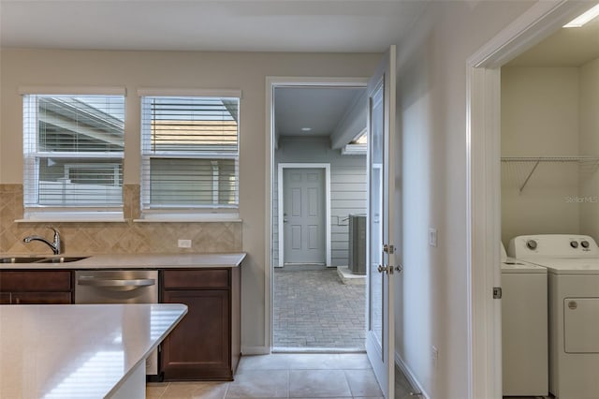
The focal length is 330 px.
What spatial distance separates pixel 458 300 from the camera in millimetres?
1839

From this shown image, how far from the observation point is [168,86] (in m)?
3.07

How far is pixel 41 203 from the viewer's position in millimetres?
3096

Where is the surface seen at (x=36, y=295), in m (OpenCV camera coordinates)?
(-1.96, 0.72, 2.51)

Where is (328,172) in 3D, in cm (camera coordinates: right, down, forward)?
(63, -57, 713)

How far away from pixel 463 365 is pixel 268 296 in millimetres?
1727

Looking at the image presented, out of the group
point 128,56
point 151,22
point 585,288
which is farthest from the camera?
point 128,56

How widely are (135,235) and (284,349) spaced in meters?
1.73

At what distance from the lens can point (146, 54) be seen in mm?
3055

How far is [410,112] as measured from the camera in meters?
2.60

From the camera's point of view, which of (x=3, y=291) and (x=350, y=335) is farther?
(x=350, y=335)

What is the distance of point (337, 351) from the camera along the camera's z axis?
3.09 meters

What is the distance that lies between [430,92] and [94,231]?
3.03m

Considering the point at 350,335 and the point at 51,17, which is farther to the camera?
the point at 350,335

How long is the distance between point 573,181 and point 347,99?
2623mm

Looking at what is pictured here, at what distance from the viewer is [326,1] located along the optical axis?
2271 mm

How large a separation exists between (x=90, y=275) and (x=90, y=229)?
712 millimetres

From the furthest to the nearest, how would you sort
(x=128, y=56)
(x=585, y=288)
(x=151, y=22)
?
(x=128, y=56)
(x=151, y=22)
(x=585, y=288)

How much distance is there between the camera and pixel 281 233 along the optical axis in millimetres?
7094

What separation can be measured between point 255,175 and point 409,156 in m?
1.35

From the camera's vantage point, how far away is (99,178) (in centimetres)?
312

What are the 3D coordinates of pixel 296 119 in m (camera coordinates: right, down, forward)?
(-0.05, -1.32, 5.51)

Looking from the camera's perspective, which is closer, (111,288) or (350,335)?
(111,288)
